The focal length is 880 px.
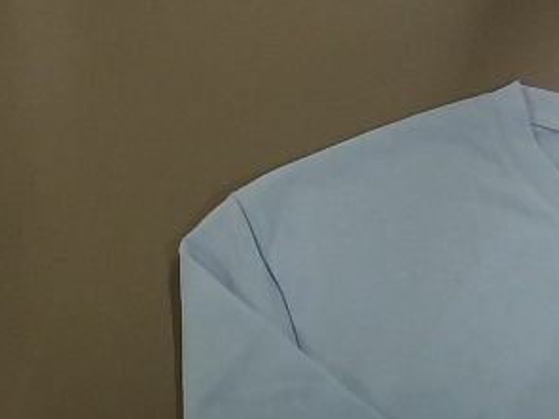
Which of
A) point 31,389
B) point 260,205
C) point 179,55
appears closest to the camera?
point 31,389

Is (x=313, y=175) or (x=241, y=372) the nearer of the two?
(x=241, y=372)

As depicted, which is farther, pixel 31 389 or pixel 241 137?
pixel 241 137

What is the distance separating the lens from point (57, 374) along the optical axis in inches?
15.51

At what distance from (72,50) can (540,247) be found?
0.26 metres

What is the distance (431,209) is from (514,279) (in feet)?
0.17

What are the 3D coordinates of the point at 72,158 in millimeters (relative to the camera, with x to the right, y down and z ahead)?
(-103, -25, 444)

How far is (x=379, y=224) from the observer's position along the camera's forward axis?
42.9 cm

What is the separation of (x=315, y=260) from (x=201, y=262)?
0.177 feet

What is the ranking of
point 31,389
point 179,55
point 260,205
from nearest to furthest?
point 31,389, point 260,205, point 179,55

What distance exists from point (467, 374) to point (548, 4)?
221mm

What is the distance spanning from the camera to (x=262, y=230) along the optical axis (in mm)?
426

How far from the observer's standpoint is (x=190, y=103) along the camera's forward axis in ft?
1.51

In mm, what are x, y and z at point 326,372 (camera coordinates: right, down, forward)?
(21, 74, 394)

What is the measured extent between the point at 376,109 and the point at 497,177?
72 millimetres

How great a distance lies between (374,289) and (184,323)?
0.296 feet

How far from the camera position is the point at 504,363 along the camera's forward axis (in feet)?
1.31

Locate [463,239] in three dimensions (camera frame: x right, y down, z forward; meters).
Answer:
(0.089, 0.015, 0.426)

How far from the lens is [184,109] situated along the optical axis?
45.8 centimetres

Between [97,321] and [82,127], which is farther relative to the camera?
[82,127]

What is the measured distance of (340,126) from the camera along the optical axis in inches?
17.95

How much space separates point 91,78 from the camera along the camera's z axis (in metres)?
0.47

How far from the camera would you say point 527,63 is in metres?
0.47
